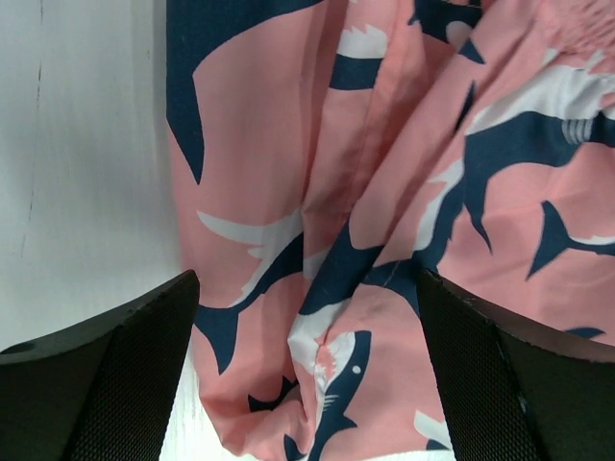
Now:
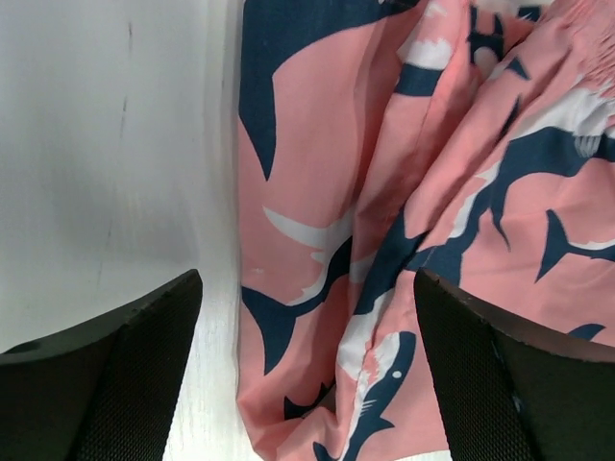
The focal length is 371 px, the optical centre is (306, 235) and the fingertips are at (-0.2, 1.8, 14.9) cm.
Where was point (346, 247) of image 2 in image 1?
[296, 243]
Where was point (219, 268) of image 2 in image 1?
[154, 260]
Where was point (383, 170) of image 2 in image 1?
[326, 168]
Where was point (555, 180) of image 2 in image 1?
[544, 170]
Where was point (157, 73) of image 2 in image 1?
[73, 39]
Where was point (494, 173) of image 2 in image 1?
[458, 171]
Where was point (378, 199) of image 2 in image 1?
[324, 196]
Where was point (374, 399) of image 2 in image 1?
[335, 393]
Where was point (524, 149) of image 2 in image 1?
[499, 139]
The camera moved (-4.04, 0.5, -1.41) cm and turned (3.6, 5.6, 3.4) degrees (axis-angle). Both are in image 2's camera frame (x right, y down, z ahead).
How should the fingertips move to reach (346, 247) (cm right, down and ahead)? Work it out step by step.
Same point in image 1: (296, 243)
Lens distortion: small
Without the rotation = (296, 243) rotated by (-3.6, -5.6, -3.4) degrees = (261, 268)
Disparity in x = 261 − 346 = -85 px
Pixels from centre = 261 − 306 = -45 px
Depth = (focal length × move right − pixels from centre × move ahead) / disparity = (371 × (-4.04) − (-45) × (-1.41)) / (-85) = (-1498.84 − 63.45) / (-85) = -1562.29 / (-85) = 18.4 cm
Right of the camera = (x − centre x) × depth / focal length = (346 − 306) × 18.4 / 371 = 2.0 cm
Down from the camera = (y − centre y) × depth / focal length = (247 − 235) × 18.4 / 371 = 0.6 cm
Offset = (right, down, depth) − fingertips = (2.0, 0.6, 18.4) − (-0.2, 1.8, 14.9) = (2.2, -1.2, 3.5) cm
Would closing now pinch that exact spot? no
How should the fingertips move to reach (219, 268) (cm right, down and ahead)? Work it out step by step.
Same point in image 1: (154, 260)
Lens distortion: small
Without the rotation = (154, 260) rotated by (-3.6, -5.6, -3.4) degrees = (111, 296)
Disparity in x = 111 − 219 = -108 px
Pixels from centre = 111 − 306 = -195 px
Depth = (focal length × move right − pixels from centre × move ahead) / disparity = (371 × (-4.04) − (-195) × (-1.41)) / (-108) = (-1498.84 − 274.95) / (-108) = -1773.79 / (-108) = 16.4 cm
Right of the camera = (x − centre x) × depth / focal length = (219 − 306) × 16.4 / 371 = -3.8 cm
Down from the camera = (y − centre y) × depth / focal length = (268 − 235) × 16.4 / 371 = 1.5 cm
Offset = (right, down, depth) − fingertips = (-3.8, 1.5, 16.4) − (-0.2, 1.8, 14.9) = (-3.6, -0.3, 1.5) cm
Would closing now pinch that exact spot? maybe
